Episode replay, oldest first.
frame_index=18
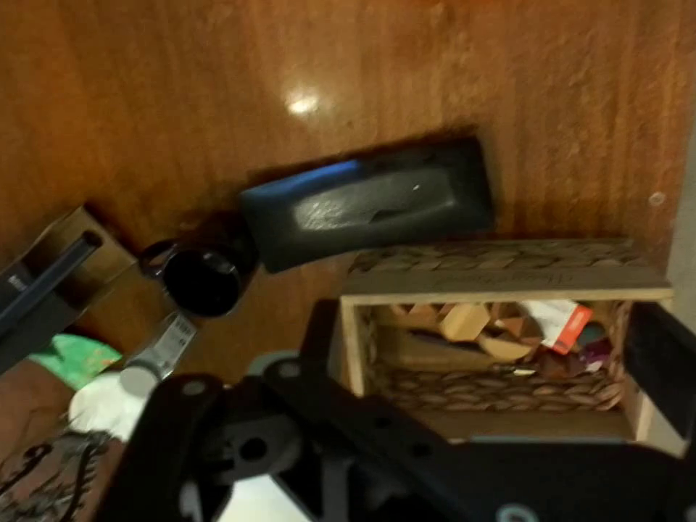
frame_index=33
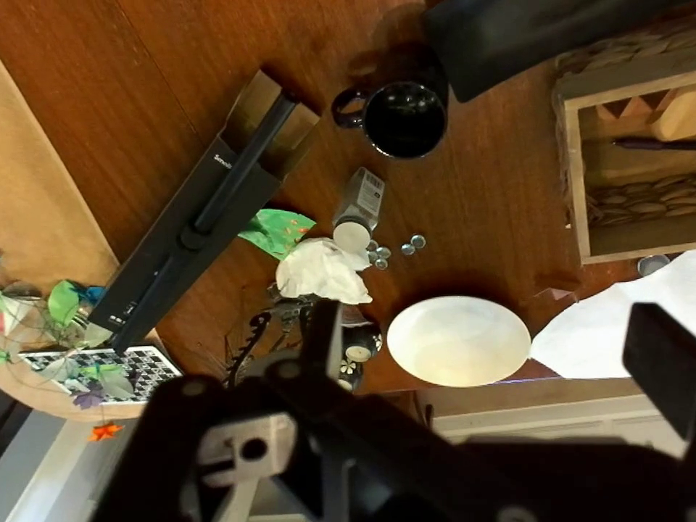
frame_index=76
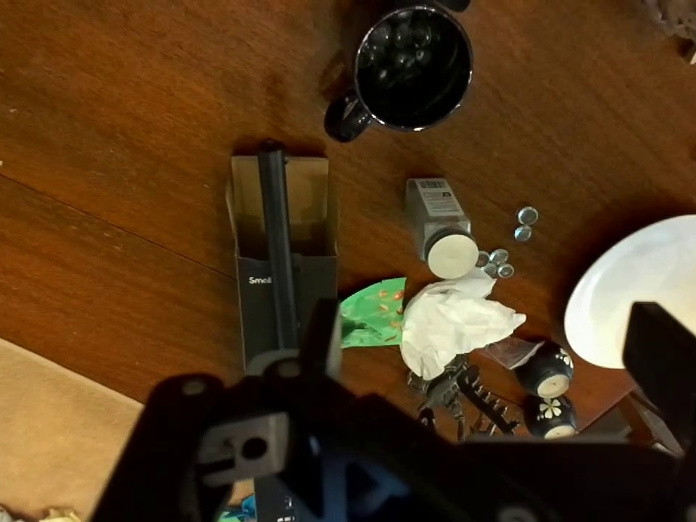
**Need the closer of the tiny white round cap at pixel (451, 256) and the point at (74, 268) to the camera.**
the tiny white round cap at pixel (451, 256)

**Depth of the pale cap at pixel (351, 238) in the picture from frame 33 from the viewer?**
0.598 m

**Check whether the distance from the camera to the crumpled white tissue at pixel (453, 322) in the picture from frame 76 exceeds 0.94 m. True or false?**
false

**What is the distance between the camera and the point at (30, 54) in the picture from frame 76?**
0.416 m

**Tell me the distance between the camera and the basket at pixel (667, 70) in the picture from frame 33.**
0.425 m

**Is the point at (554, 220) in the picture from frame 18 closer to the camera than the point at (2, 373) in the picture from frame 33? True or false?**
true

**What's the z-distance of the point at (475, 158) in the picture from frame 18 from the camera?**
0.522 m

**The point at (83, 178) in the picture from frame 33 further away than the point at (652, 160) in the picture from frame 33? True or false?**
true

